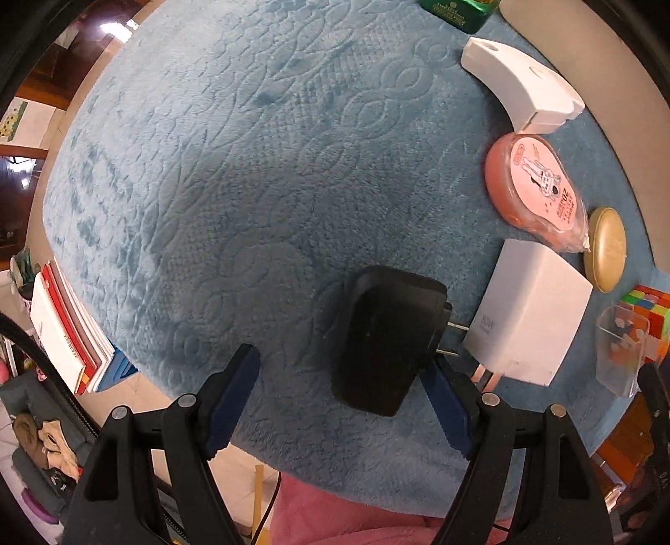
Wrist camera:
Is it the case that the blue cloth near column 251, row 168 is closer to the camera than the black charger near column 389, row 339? No
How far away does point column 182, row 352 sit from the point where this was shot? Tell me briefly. Looks like 6.4 inches.
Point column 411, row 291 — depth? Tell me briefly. Approximately 4.4 inches.
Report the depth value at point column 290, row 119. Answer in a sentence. Its depth is about 5.5 inches.
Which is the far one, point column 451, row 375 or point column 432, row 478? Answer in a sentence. I think point column 432, row 478.
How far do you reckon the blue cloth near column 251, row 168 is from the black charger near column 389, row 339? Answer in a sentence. That's roughly 5.0 inches.
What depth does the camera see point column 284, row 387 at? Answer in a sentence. It's roughly 6.5 inches from the lens.
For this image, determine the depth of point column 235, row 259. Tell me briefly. Roughly 6.0 inches.
